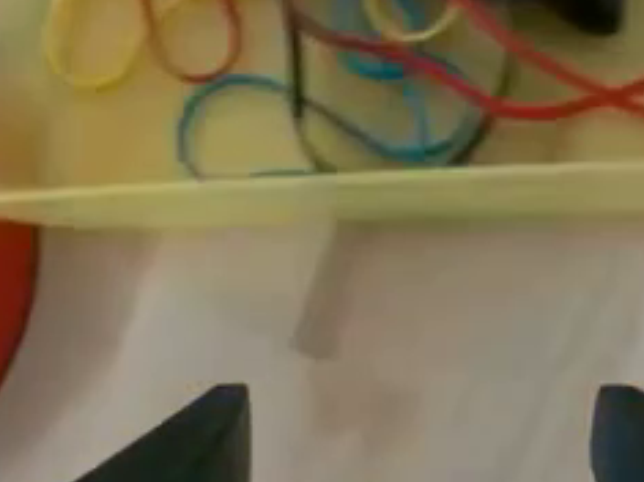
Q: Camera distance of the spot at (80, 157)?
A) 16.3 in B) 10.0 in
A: B)
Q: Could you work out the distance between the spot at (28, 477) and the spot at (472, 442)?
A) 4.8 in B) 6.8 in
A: A)
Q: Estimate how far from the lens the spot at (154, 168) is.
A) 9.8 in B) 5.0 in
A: A)
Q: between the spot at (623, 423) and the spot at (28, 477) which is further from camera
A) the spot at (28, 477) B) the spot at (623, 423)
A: A)
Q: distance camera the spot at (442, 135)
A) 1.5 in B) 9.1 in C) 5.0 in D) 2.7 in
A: B)
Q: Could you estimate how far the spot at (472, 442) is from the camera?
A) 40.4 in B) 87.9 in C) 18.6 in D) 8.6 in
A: D)
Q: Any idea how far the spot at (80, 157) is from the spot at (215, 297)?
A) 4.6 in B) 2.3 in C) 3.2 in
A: B)
